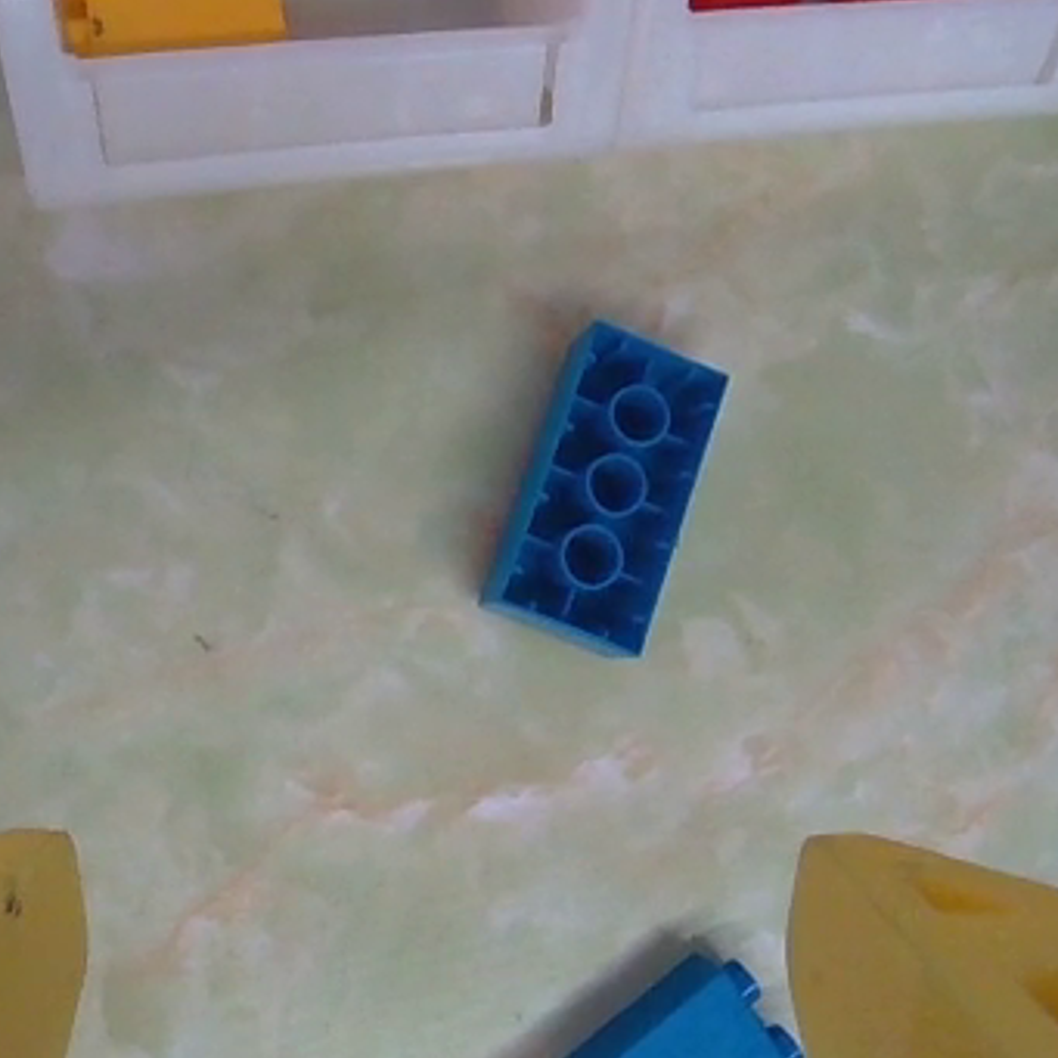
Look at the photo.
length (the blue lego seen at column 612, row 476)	6.5 cm
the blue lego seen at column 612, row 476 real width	3.4 cm
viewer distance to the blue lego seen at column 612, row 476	25.9 cm
